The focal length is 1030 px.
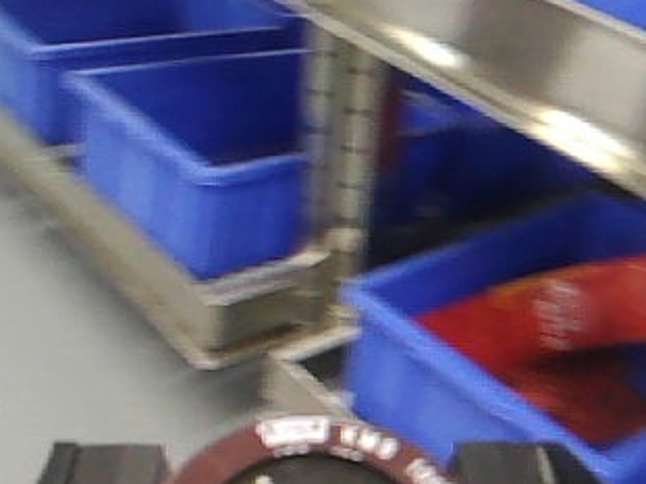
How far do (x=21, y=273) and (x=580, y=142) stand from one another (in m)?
1.33

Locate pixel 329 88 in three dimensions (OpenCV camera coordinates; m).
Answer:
(0.008, -0.170, 1.126)

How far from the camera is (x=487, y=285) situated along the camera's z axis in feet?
4.22

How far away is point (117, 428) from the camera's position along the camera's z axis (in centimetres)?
152.4

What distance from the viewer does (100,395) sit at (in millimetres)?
1591

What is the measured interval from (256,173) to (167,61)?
421 mm

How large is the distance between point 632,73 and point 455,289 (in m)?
0.58

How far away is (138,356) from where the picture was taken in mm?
1668

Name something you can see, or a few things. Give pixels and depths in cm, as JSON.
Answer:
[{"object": "red packet", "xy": [620, 304], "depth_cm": 120.4}, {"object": "shelf rail", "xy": [620, 86], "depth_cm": 69.6}]

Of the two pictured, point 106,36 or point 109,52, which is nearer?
point 109,52

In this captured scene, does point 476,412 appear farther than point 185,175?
No

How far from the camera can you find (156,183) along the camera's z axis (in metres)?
1.32

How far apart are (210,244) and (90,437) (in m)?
0.40

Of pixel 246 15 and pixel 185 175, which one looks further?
pixel 246 15

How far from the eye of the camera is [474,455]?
4.48 inches

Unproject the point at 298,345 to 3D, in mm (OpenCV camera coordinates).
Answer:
(-28, 123, 1210)

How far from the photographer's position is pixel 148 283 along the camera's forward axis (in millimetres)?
1374

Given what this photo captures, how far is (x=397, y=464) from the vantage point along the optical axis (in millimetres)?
110
